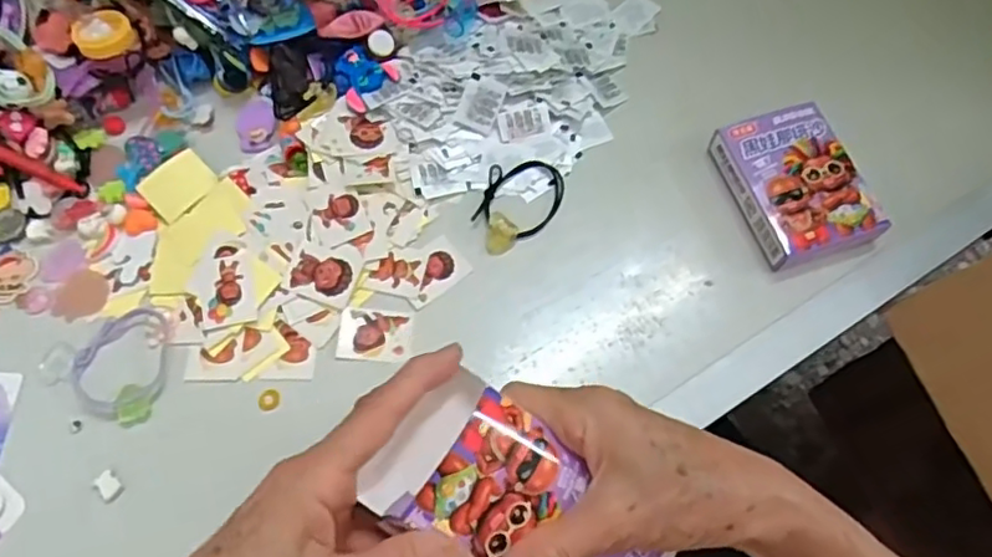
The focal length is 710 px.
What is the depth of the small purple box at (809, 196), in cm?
41.7
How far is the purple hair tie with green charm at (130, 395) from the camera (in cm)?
38.1
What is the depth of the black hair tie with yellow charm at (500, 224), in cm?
42.2
